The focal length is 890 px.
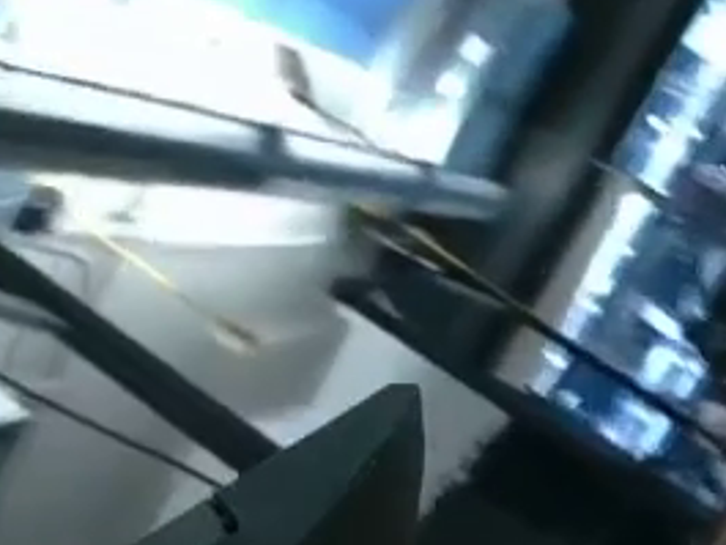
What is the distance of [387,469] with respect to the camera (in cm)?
8.7

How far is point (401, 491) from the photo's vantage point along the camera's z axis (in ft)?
0.301

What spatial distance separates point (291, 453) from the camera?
8.7 centimetres

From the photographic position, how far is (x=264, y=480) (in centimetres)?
8.0

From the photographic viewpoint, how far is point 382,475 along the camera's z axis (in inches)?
3.38

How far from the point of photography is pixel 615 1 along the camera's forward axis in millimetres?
4140

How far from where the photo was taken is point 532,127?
4299mm

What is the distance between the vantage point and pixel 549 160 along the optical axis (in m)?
4.262

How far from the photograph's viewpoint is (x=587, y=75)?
4.192 metres
